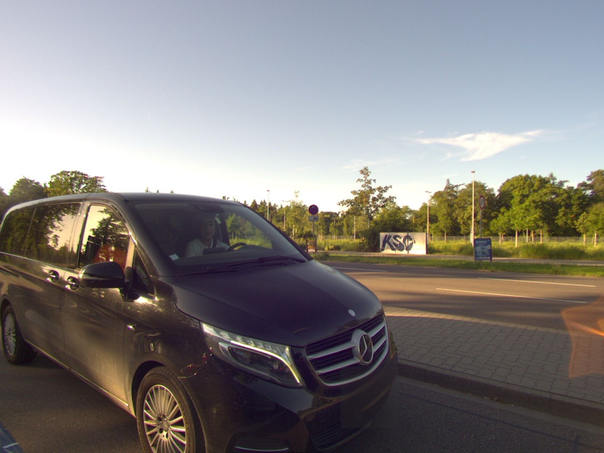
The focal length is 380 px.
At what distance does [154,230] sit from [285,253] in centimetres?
204

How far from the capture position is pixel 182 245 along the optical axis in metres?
3.99

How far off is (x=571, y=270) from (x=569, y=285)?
4.86 m

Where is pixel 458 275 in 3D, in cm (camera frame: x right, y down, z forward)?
(525, 162, 1310)

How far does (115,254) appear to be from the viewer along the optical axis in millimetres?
2866

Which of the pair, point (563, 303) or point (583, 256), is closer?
point (563, 303)

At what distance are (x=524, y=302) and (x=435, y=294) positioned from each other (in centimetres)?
170

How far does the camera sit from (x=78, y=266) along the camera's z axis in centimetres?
328

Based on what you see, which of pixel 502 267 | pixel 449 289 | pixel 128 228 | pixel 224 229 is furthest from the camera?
pixel 502 267

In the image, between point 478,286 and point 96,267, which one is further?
point 478,286

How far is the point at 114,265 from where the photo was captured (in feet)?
11.2

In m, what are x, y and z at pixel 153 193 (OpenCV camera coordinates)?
(-1.43, -0.31, 3.52)

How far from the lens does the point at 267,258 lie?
3.18m

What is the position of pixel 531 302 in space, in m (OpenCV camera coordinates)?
(4.52, 1.47, 7.79)

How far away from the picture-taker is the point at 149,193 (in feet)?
12.5

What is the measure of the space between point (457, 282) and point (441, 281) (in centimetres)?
45

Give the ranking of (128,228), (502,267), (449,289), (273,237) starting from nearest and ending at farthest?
(128,228) < (273,237) < (449,289) < (502,267)

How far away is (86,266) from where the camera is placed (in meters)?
3.33

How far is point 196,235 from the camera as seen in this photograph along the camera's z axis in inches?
162

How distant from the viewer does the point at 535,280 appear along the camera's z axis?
11.8 m

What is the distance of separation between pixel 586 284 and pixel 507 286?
2.59 meters

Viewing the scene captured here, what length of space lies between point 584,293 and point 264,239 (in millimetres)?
8928
